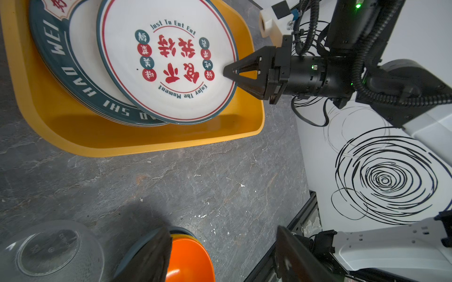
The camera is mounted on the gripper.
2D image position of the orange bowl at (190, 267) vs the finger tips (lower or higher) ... Lower
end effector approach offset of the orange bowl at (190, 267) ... 6 cm
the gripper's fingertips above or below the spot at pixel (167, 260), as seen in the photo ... Above
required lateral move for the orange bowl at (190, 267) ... Left
